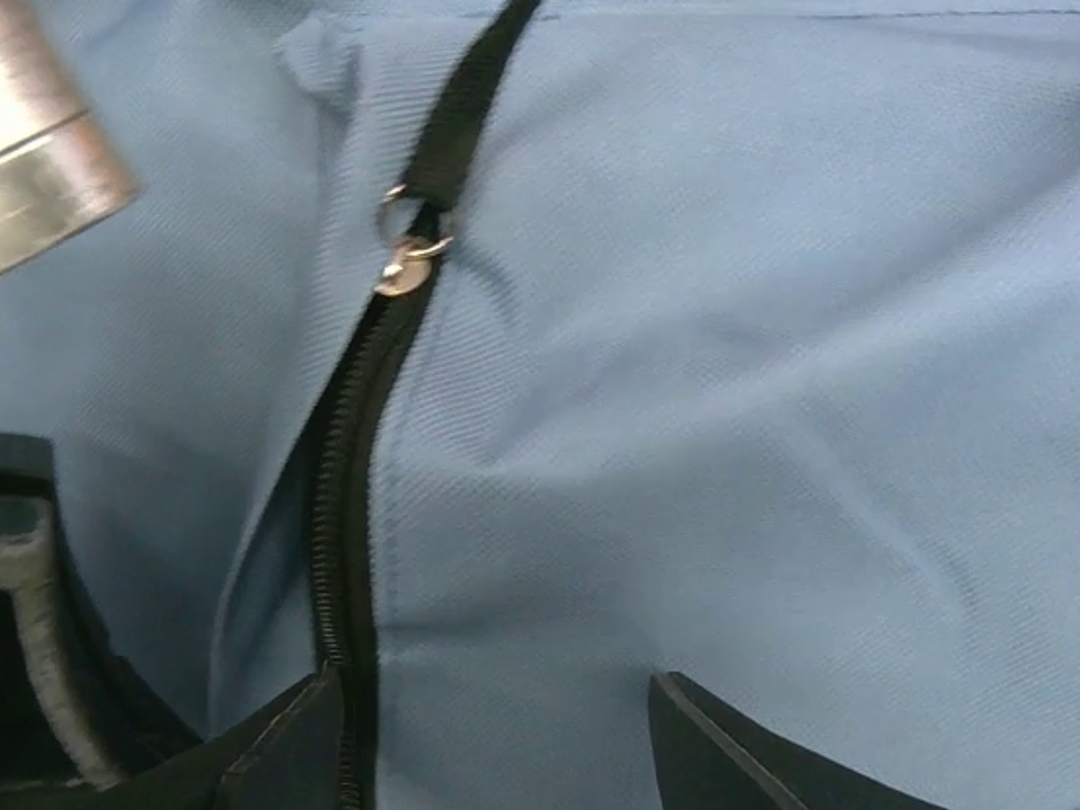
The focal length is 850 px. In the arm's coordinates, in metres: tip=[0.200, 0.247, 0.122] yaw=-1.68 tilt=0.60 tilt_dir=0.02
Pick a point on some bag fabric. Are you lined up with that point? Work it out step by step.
Bag fabric: at (854, 440)
Going straight down, the gripper lands at: (502, 659)
Error right in the image ≈ 0.063 m
Error up in the image ≈ 0.042 m
Image right, in the arm's axes = (cos(yaw), sin(yaw)) = (cos(-1.68), sin(-1.68)) = (-0.109, -0.994)
Image up, in the arm's axes = (-sin(yaw), cos(yaw)) = (0.994, -0.109)
Move = error right × image right + error up × image up = 0.063 × (-0.109, -0.994) + 0.042 × (0.994, -0.109) = (0.035, -0.067) m
Target = tip + move = (0.200, 0.247) + (0.035, -0.067) = (0.235, 0.180) m
Length of the move = √(0.035² + (-0.067)²) = 0.076 m
Lined up (within 0.02 m)? 0.076 ≥ 0.02, so no
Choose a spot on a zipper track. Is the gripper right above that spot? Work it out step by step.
Zipper track: at (370, 365)
Going straight down, the gripper lands at: (502, 659)
Error right in the image ≈ -0.022 m
Error up in the image ≈ 0.055 m
Image right, in the arm's axes = (cos(yaw), sin(yaw)) = (cos(-1.68), sin(-1.68)) = (-0.109, -0.994)
Image up, in the arm's axes = (-sin(yaw), cos(yaw)) = (0.994, -0.109)
Move = error right × image right + error up × image up = -0.022 × (-0.109, -0.994) + 0.055 × (0.994, -0.109) = (0.057, 0.016) m
Target = tip + move = (0.200, 0.247) + (0.057, 0.016) = (0.257, 0.263) m
Length of the move = √(0.057² + 0.016²) = 0.059 m
Lined up (within 0.02 m)? 0.059 ≥ 0.02, so no
